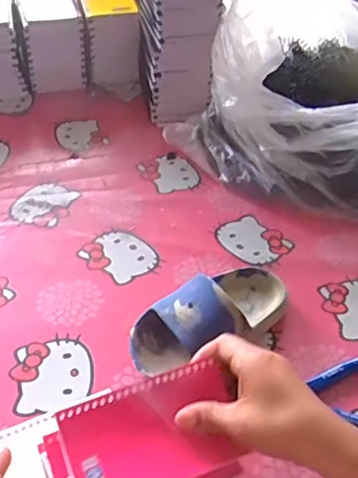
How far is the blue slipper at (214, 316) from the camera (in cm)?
51.4
